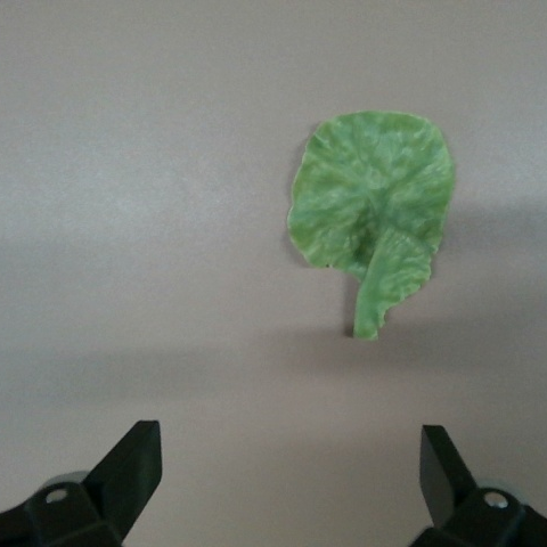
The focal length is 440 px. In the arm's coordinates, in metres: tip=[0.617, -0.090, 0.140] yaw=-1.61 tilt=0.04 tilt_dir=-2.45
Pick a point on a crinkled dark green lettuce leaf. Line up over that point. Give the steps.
Crinkled dark green lettuce leaf: at (375, 179)
Going straight down, the gripper lands at: (299, 343)
Offset right in the image ≈ 0.053 m
Offset up in the image ≈ 0.110 m
Image right, in the arm's axes = (cos(yaw), sin(yaw)) = (cos(-1.61), sin(-1.61)) = (-0.039, -0.999)
Image up, in the arm's axes = (-sin(yaw), cos(yaw)) = (0.999, -0.039)
Move = offset right × image right + offset up × image up = 0.053 × (-0.039, -0.999) + 0.110 × (0.999, -0.039) = (0.108, -0.057) m
Goal = tip + move = (0.617, -0.090) + (0.108, -0.057) = (0.725, -0.147) m
Distance to move = √(0.108² + (-0.057)²) = 0.122 m
Lined up before the move (within 0.02 m)? 0.122 ≥ 0.02, so no
